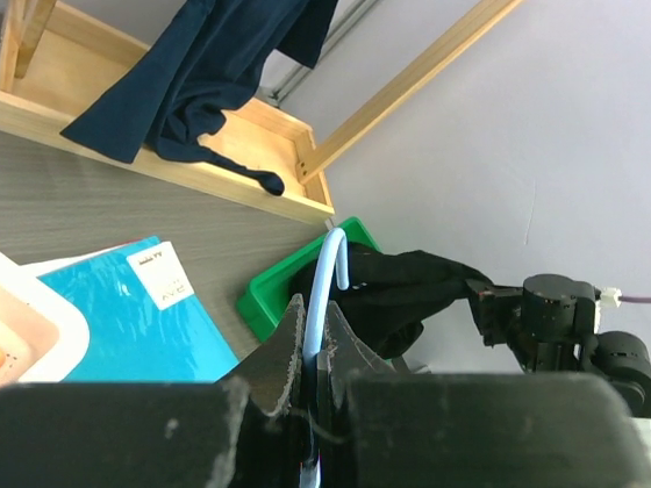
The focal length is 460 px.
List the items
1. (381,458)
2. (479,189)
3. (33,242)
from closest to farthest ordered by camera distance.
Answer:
(381,458)
(33,242)
(479,189)

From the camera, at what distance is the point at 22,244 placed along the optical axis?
51.7 cm

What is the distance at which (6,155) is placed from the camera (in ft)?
1.829

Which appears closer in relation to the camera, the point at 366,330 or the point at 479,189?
the point at 366,330

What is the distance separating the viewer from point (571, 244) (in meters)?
0.782

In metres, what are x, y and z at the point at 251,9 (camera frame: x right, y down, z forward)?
(-0.096, -0.305, 0.594)

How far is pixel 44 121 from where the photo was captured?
570 mm

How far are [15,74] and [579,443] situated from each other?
76.2 centimetres

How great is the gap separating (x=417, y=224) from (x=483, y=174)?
0.542ft

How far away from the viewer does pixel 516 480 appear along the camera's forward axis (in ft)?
0.096

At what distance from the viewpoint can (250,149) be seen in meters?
0.905

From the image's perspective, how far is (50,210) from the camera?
560 millimetres

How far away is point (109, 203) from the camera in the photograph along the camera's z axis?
2.049 ft

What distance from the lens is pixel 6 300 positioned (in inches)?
9.44

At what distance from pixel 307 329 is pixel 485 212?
2.679 feet

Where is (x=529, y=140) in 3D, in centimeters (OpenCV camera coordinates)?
(36.3, -18.5, 81.0)

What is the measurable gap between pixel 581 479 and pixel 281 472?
3.6 cm

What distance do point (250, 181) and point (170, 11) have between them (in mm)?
333

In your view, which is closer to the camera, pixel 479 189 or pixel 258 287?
pixel 258 287

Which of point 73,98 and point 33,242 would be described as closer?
point 33,242

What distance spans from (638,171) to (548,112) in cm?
17.4

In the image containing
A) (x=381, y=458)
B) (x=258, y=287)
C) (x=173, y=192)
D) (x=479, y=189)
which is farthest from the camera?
(x=479, y=189)

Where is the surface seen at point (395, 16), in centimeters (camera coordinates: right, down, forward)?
(14.6, -47.1, 94.8)
